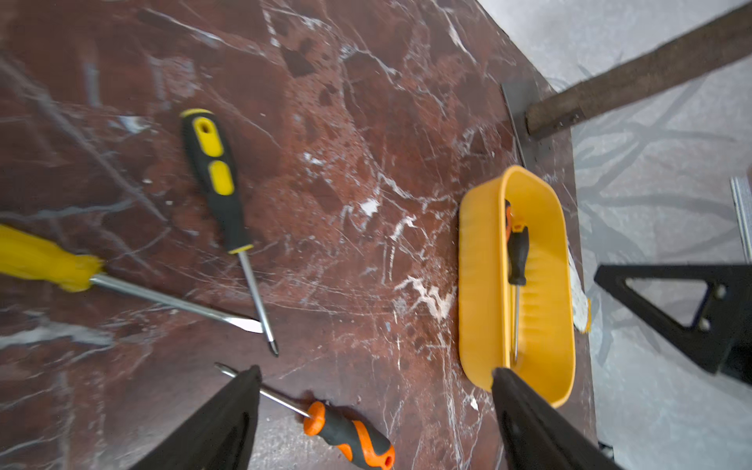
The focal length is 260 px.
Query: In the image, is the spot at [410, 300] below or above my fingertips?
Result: Above
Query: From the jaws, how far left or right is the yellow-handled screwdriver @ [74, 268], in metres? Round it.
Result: Left: 0.14 metres
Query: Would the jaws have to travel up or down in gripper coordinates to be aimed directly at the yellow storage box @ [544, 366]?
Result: Down
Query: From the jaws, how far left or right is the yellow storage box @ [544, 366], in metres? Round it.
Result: Right: 0.22 metres
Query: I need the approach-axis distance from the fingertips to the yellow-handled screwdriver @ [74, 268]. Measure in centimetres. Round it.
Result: Around 4 centimetres
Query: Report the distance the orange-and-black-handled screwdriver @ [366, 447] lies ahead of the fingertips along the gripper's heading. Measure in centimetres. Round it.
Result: Around 4 centimetres
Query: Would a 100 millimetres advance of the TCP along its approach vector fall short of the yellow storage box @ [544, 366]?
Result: Yep
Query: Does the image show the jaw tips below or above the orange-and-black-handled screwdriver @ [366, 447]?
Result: Above
